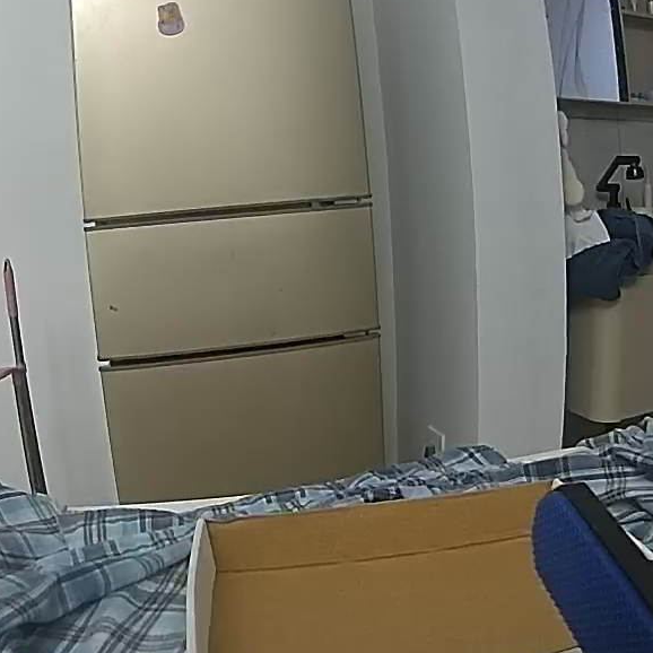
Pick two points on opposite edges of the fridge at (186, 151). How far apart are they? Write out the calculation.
Physical size ≈ 51.8 cm
Endpoints: (80, 160), (364, 138)
Size in the image = sqrt((364 - 80)^2 + (160 - 138)^2) = 285 px
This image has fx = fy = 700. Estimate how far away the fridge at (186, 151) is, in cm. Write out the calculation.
Distance = focal length * physical size / size in the image = 700 * 51.8 / 285 = 127.2 cm
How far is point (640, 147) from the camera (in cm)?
195.4
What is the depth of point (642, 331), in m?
1.479
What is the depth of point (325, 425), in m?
1.297
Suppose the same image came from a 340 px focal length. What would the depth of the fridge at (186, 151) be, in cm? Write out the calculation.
Distance = focal length * physical size / size in the image = 340 * 51.8 / 285 = 61.8 cm
